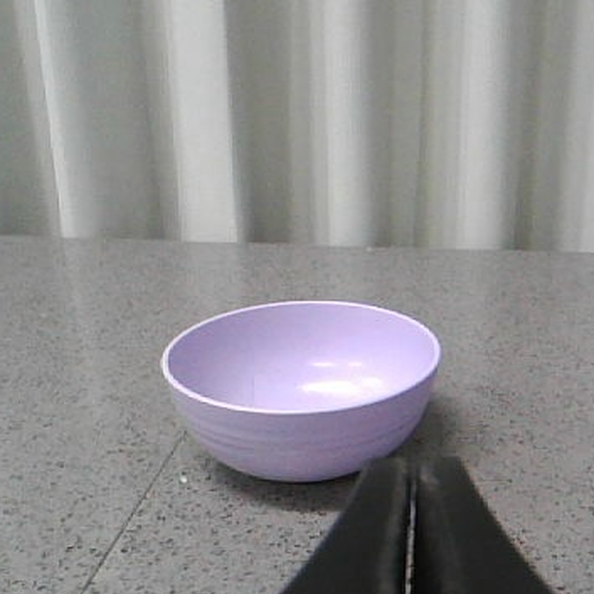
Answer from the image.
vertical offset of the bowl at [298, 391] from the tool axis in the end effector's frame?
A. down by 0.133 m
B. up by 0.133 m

A.

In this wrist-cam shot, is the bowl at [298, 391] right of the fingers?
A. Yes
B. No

B.

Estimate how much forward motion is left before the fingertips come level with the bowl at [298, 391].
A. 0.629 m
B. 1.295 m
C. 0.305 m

C.

